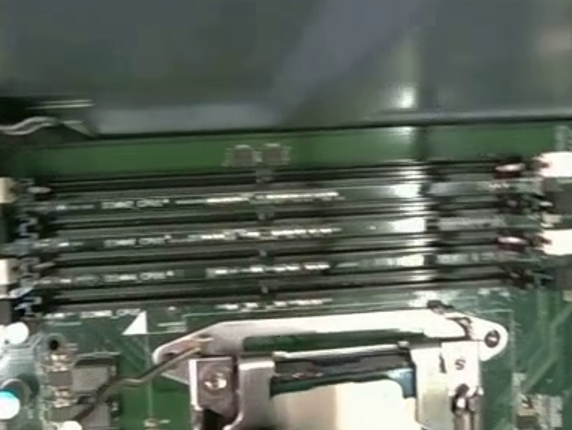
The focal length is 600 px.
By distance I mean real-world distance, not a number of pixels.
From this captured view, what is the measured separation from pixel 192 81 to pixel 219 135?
4.8cm

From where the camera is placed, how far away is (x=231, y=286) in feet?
0.547

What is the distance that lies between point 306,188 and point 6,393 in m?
0.099

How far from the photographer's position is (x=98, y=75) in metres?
0.107

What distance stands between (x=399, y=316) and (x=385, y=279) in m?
0.012

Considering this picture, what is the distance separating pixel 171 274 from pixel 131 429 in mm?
46

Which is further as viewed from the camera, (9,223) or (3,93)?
(9,223)

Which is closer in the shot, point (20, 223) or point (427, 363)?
point (20, 223)

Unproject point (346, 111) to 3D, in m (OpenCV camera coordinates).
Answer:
(0.015, -0.026, 0.151)

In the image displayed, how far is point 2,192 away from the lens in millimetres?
140

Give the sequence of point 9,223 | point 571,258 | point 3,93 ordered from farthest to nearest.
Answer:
point 571,258, point 9,223, point 3,93

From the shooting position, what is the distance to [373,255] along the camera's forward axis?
0.173 metres

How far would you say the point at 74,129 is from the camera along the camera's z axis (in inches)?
6.12

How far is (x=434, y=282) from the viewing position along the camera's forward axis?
17.6 centimetres

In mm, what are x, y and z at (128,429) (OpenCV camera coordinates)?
(-45, 61, 164)

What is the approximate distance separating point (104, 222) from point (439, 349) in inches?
3.96

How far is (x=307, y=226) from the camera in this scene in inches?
6.66

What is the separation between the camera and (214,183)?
165 millimetres

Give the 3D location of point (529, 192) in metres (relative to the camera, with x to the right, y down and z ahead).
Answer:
(0.067, -0.006, 0.170)

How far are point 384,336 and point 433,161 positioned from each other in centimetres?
5.2

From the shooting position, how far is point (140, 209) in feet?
0.531

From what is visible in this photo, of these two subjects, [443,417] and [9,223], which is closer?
[9,223]

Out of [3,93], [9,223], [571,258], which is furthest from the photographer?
[571,258]
